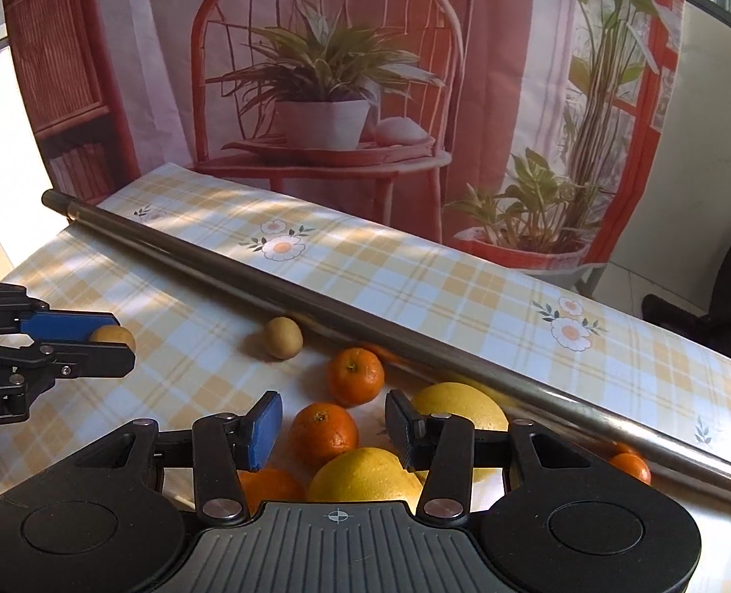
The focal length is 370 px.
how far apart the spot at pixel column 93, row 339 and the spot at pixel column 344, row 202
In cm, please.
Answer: 51.0 cm
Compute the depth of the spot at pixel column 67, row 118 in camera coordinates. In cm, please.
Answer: 41.6 cm
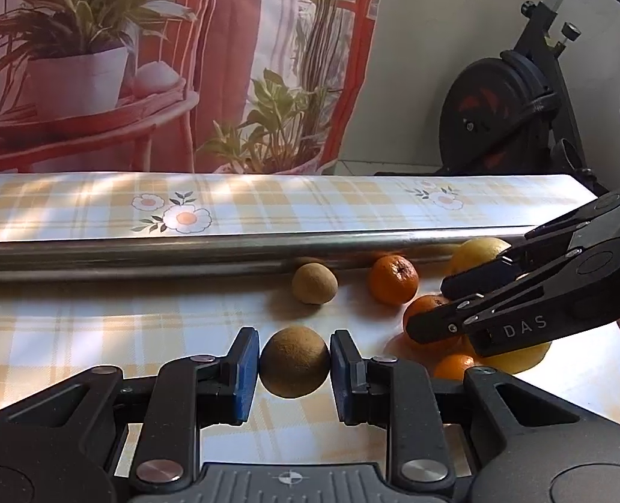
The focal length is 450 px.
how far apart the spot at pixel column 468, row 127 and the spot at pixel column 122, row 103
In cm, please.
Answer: 109.0 cm
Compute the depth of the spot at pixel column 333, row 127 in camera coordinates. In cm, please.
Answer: 101.1 cm
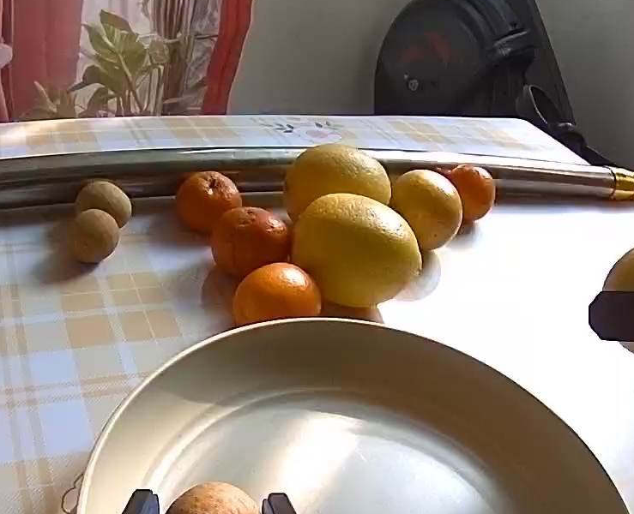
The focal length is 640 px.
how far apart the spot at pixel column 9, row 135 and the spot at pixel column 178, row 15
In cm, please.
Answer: 57.3 cm
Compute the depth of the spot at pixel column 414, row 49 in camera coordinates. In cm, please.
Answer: 140.2 cm
